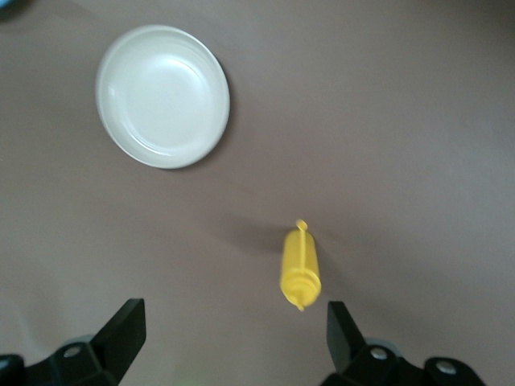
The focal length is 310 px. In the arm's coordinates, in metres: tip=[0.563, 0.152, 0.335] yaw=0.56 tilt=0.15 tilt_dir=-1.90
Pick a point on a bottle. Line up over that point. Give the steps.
Bottle: pixel (299, 269)
Going straight down, the gripper lands at: (274, 188)
Error right in the image ≈ 0.037 m
Error up in the image ≈ -0.075 m
Image right, in the arm's axes = (cos(yaw), sin(yaw)) = (cos(0.56), sin(0.56)) = (0.847, 0.531)
Image up, in the arm's axes = (-sin(yaw), cos(yaw)) = (-0.531, 0.847)
Move = error right × image right + error up × image up = 0.037 × (0.847, 0.531) + (-0.075) × (-0.531, 0.847) = (0.071, -0.044) m
New position = tip + move = (0.563, 0.152) + (0.071, -0.044) = (0.634, 0.108) m
Length of the move = √(0.071² + (-0.044)²) = 0.084 m
Lined up to begin with (within 0.02 m)? 0.084 ≥ 0.02, so no
